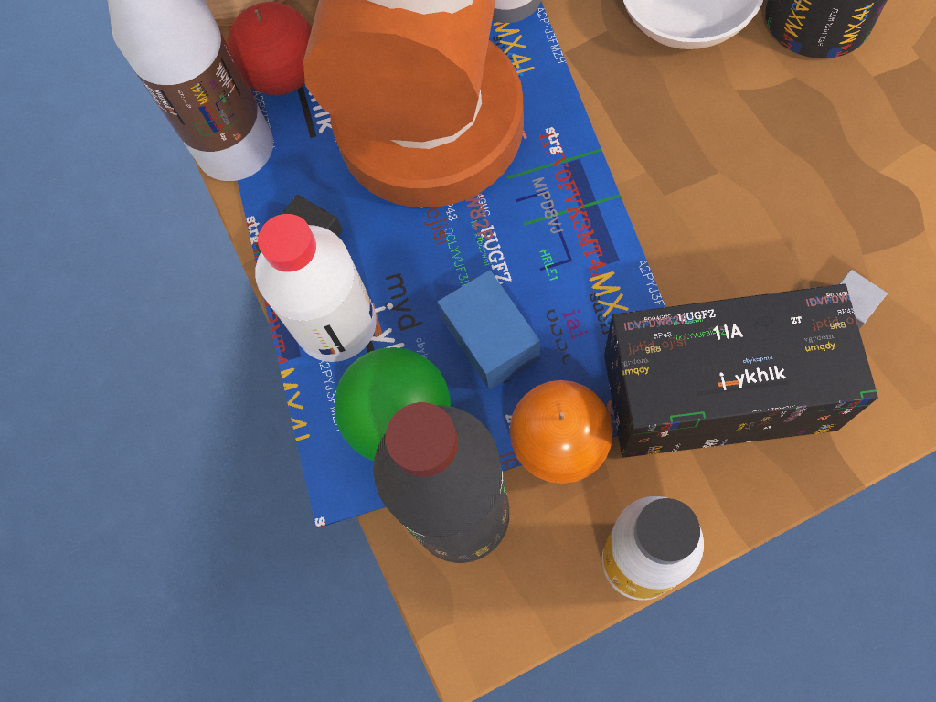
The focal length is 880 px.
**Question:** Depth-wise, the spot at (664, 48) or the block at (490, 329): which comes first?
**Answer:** The closer one is the block at (490, 329).

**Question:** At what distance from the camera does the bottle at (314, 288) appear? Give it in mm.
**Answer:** 508 mm from the camera.

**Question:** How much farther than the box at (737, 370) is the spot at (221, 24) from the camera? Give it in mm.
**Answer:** The spot at (221, 24) sits 205 mm further back.

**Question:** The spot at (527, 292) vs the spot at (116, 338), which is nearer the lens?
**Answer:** The spot at (527, 292) is in front.

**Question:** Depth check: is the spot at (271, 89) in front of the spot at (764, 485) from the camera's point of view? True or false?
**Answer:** false

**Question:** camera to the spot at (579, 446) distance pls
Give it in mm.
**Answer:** 511 mm.

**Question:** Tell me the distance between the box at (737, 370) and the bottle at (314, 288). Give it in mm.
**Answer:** Roughly 246 mm in a straight line.

